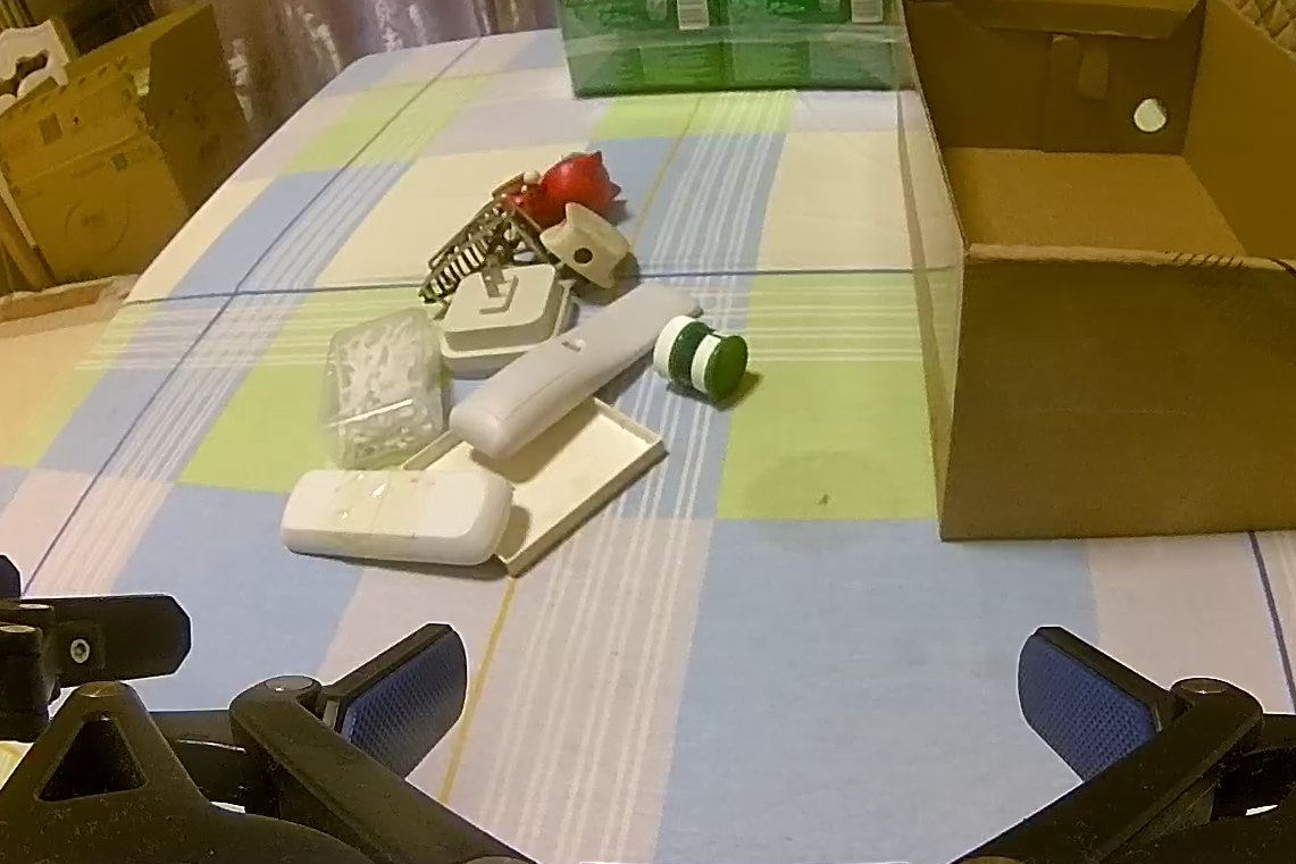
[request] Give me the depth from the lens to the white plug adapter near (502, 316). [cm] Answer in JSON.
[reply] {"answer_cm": 41.4}
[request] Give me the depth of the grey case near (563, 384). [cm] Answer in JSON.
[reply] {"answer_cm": 37.8}
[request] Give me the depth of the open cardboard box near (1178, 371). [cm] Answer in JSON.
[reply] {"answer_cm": 25.2}
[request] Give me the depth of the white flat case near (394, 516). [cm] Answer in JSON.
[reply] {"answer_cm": 32.7}
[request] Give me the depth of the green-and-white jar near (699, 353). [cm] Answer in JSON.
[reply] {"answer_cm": 38.0}
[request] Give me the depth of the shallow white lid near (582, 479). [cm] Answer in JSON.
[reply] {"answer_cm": 36.4}
